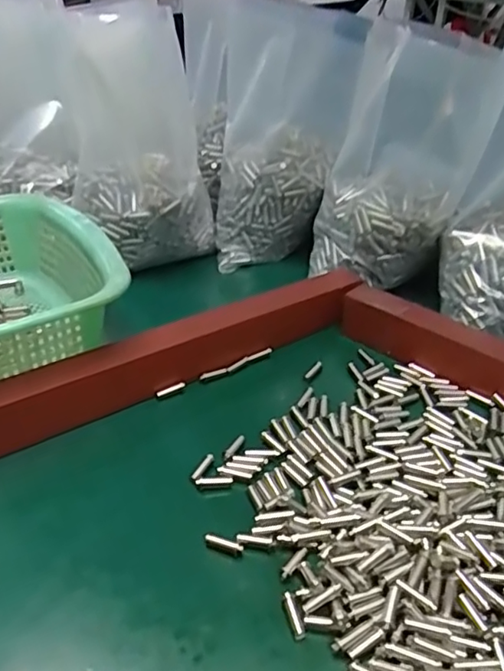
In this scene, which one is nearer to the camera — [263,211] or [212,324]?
[212,324]

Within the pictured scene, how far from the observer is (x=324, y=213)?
1.692 feet

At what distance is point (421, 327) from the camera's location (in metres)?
0.427

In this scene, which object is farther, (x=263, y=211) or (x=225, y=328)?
(x=263, y=211)

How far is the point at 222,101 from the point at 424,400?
0.373 meters

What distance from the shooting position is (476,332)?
1.393 ft

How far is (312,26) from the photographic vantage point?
511mm

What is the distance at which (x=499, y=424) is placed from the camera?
1.243 ft

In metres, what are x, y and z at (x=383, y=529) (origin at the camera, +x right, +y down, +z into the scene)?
(0.068, 0.100, 0.298)

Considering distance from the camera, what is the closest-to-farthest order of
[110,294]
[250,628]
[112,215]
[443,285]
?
[250,628] < [110,294] < [443,285] < [112,215]

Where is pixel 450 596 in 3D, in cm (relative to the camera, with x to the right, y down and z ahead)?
(9.3, 12.3, 27.0)

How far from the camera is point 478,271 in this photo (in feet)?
1.429

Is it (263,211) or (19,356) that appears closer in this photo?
(19,356)

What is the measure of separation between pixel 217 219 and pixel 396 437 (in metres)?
0.312

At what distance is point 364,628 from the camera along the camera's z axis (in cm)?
26.2

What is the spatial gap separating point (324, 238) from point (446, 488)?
26.3 centimetres

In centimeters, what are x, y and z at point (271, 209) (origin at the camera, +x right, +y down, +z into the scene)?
(1.8, -11.9, 54.7)

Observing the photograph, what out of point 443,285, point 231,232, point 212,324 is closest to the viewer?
point 212,324

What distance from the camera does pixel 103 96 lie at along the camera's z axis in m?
0.551

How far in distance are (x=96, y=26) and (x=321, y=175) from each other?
227 millimetres

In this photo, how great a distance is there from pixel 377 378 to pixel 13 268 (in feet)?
1.105

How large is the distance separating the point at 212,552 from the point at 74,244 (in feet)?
0.908

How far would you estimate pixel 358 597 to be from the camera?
27.5 centimetres
